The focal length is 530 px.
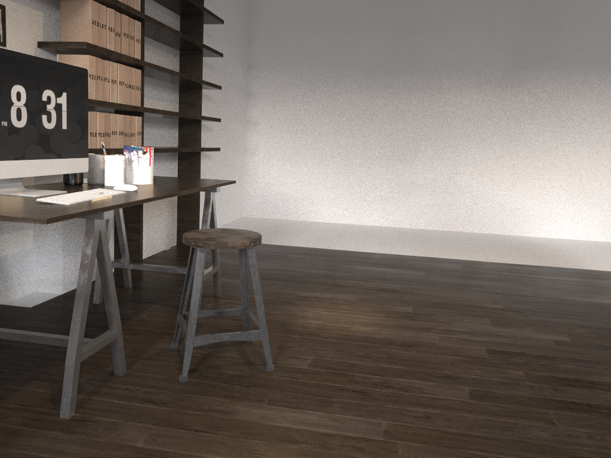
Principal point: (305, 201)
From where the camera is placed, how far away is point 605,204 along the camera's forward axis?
5.51m

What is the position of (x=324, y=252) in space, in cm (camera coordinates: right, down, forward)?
(16, 42, 437)

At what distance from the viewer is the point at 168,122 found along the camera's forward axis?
4139mm

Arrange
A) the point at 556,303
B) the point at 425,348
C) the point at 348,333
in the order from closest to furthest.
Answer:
the point at 425,348 < the point at 348,333 < the point at 556,303

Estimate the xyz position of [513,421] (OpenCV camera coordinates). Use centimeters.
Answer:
(70, 74, 177)

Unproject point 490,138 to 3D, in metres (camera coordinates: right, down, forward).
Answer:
(1.98, -0.67, 5.65)

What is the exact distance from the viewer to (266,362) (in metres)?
2.16

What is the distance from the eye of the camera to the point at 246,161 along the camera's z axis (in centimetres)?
618

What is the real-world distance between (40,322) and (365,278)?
1.99 metres

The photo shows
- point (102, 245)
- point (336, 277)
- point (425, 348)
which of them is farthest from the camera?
point (336, 277)

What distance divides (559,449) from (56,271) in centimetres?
257

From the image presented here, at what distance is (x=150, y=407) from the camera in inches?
69.6

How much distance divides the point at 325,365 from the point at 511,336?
1028 mm

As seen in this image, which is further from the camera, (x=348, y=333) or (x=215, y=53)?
(x=215, y=53)

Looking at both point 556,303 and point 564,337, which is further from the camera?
point 556,303

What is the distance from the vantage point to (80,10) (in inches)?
105

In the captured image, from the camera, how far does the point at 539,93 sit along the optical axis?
217 inches

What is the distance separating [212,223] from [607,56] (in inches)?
183

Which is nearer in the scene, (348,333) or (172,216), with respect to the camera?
(348,333)

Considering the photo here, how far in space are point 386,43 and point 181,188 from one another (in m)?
3.96

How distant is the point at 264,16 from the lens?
19.6ft

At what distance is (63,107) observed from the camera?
2137mm

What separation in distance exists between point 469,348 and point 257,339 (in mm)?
997
